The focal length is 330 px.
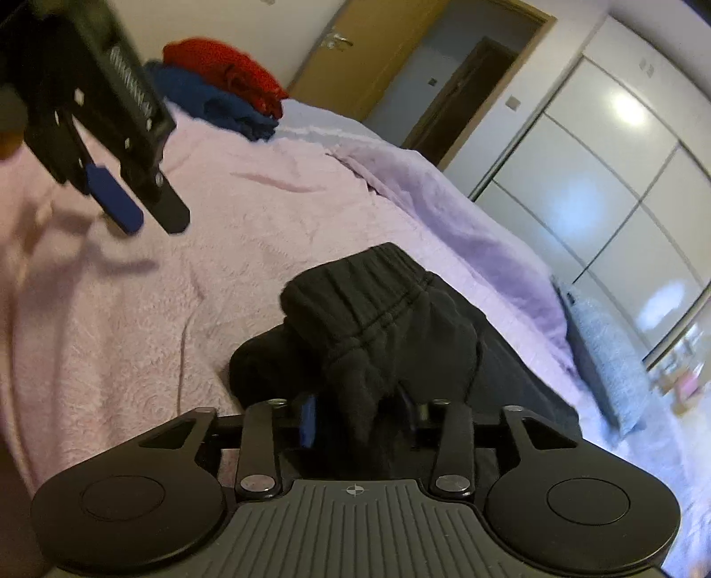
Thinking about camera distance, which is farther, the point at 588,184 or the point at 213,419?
the point at 588,184

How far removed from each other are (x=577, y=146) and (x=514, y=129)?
0.423 m

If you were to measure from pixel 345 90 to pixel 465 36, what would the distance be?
4.709 ft

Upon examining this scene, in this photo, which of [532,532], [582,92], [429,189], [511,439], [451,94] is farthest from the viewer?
[451,94]

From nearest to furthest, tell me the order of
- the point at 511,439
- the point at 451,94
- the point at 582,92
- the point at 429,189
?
the point at 511,439 < the point at 429,189 < the point at 582,92 < the point at 451,94

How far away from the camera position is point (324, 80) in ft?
5.227

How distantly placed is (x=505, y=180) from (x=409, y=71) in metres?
1.539

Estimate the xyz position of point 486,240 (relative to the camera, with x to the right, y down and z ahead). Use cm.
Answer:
(26.0, -13.5, 62.5)

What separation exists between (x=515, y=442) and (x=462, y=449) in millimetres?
13

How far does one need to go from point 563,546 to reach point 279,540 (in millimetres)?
47

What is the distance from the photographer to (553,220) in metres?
1.736

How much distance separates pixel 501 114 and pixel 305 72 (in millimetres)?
1195

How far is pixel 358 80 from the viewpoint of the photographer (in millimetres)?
1717

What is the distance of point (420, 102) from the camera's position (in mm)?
2490

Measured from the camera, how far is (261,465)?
64 millimetres

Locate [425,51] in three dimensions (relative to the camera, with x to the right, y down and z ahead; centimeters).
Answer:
(60.2, -229.0, 226.0)

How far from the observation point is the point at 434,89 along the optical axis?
7.808 feet

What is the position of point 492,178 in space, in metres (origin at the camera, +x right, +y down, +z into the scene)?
(0.845, -0.813, 1.846)

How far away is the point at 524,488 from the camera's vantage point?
0.164ft

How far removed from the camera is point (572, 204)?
164.7 centimetres

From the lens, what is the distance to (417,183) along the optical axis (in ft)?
2.029

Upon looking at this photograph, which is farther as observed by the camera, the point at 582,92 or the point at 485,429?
the point at 582,92
